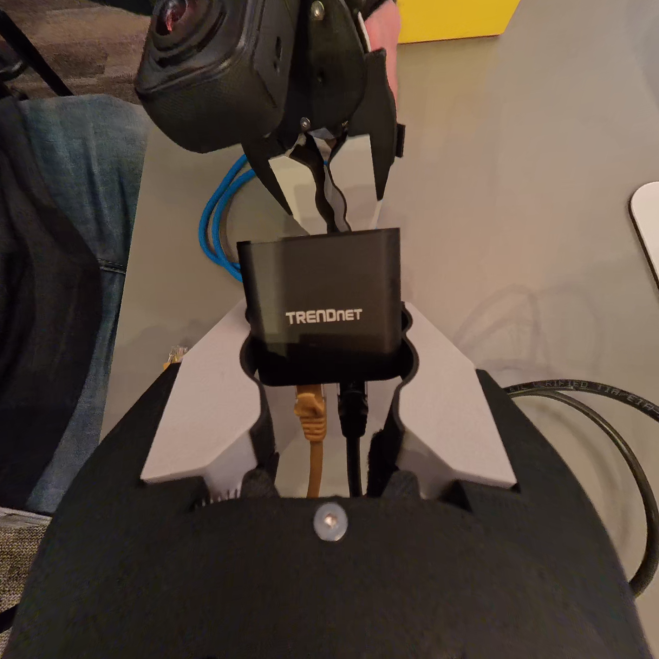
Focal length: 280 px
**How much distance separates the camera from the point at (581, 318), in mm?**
229 mm

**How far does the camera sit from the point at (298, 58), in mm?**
131 mm

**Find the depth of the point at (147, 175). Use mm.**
283 mm

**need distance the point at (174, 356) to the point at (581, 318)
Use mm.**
332 mm

